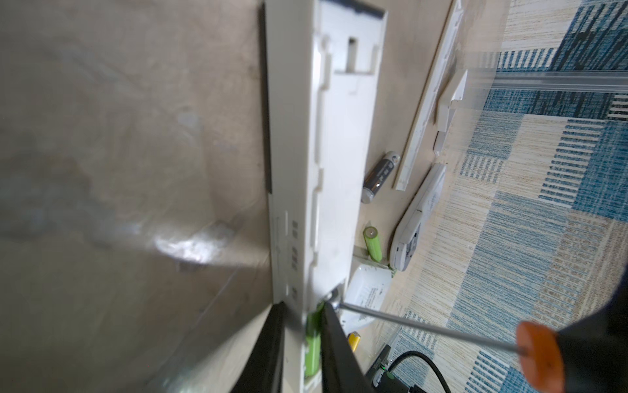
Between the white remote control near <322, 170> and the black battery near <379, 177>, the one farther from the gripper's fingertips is the black battery.
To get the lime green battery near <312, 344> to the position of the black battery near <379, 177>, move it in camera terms 45mm right, 67mm up and 50mm forward.
